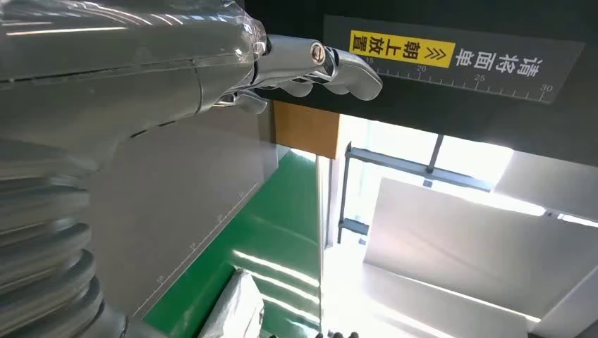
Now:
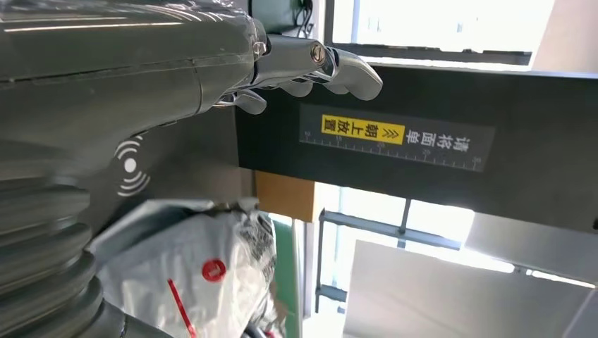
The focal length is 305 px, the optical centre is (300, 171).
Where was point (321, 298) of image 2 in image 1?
[344, 230]
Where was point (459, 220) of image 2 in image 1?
[494, 161]
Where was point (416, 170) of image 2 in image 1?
[463, 101]
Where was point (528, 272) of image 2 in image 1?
[560, 216]
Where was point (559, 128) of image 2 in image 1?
out of view
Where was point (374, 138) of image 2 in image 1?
[414, 60]
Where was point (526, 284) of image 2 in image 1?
[555, 227]
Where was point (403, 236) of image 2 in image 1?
[430, 176]
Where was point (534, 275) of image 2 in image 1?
[564, 219]
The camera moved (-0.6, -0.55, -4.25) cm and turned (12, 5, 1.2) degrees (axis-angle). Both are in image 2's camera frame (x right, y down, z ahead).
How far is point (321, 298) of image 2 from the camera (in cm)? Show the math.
Same point in image 1: (344, 230)
Lens distortion: small
With the camera's turn undone = (344, 230) rotated by (-12, -5, -1.2) degrees = (321, 299)
Shift in y = 299 - 298 = 1 px, too small to triangulate
Estimated depth ≈ 438.1 cm
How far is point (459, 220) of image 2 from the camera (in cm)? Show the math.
Same point in image 1: (494, 161)
Lens distortion: small
With the camera's turn undone = (494, 161) rotated by (-12, -5, -1.2) degrees = (461, 221)
Shift in x = 461 - 459 = 2 px, too small to triangulate
Estimated depth ≈ 308.3 cm
